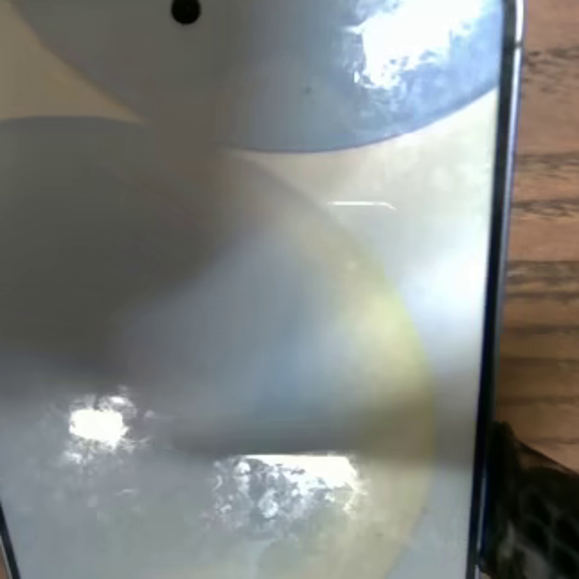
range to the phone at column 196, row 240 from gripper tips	4 cm
